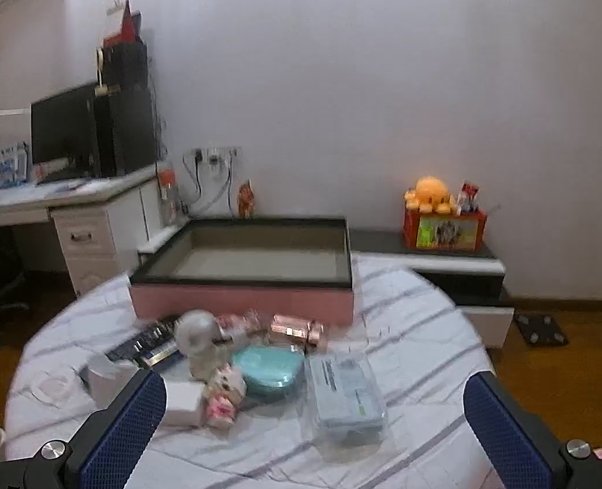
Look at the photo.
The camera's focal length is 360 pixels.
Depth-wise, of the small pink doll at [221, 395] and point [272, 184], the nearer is the small pink doll at [221, 395].
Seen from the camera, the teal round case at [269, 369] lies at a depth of 0.3 m.
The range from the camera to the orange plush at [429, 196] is 1.3 m.
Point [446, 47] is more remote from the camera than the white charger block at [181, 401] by 1.0 m.
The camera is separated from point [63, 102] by 1.4 m.
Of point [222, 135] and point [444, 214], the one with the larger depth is point [222, 135].
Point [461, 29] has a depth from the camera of 1.2 m.
